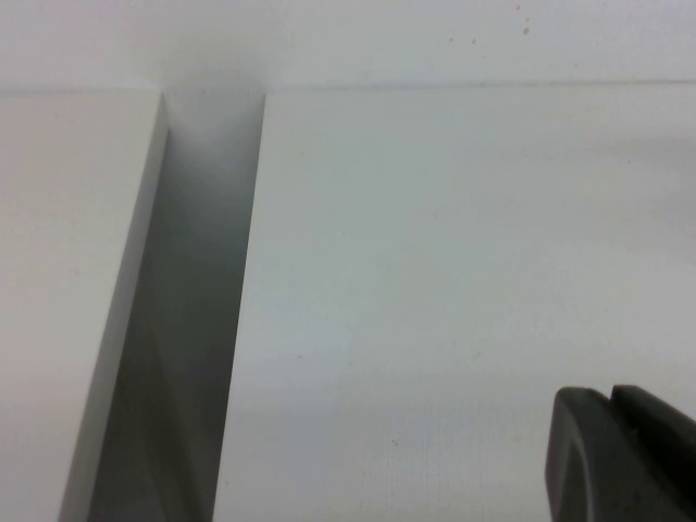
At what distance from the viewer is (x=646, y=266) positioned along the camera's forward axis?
1.296 feet

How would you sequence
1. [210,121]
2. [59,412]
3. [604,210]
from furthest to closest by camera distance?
[210,121] > [604,210] > [59,412]

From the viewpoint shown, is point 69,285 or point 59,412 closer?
point 59,412

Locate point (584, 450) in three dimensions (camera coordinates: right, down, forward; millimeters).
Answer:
(33, 25, 90)

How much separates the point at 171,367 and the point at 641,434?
0.73 meters

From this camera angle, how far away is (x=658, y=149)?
501 mm

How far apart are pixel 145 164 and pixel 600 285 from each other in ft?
1.08

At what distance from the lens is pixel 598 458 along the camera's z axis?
0.09 meters

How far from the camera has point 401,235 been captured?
1.377 feet

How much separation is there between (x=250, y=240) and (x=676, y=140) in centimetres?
34.0

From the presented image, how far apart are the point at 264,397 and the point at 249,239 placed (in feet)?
0.42

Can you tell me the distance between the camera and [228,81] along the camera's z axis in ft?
1.86

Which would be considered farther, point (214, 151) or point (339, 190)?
point (214, 151)

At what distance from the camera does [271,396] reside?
32.2 centimetres

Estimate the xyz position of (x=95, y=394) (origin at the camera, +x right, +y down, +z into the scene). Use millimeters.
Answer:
(-125, 63, 333)

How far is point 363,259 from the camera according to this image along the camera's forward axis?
402mm

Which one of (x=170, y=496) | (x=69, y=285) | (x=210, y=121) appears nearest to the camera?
(x=69, y=285)

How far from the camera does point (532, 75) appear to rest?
57.1 centimetres

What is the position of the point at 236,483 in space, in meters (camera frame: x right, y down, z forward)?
(-0.046, 0.093, 0.286)

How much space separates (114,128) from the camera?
0.53 meters

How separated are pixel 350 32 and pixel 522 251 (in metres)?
0.25

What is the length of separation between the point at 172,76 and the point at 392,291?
310 millimetres

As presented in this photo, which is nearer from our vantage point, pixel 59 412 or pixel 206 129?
pixel 59 412
